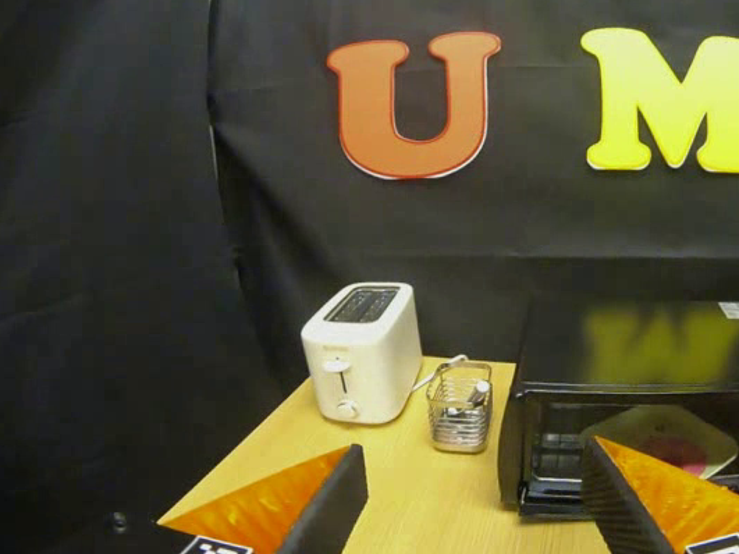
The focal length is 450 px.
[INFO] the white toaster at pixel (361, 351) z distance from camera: 516mm
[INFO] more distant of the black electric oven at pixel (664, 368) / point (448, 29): Point (448, 29)
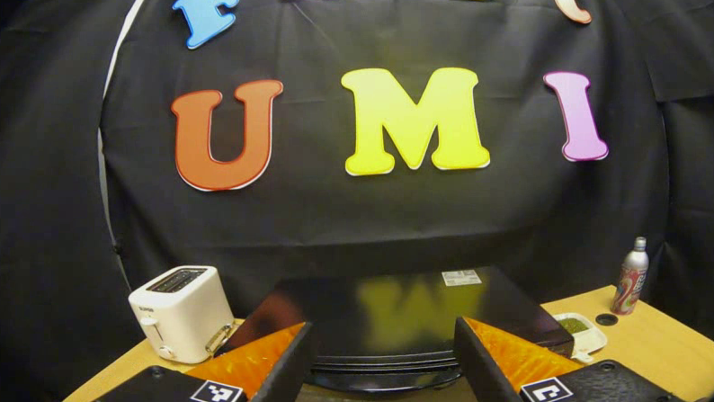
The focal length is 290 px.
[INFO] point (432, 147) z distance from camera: 587mm
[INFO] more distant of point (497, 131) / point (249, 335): Point (497, 131)
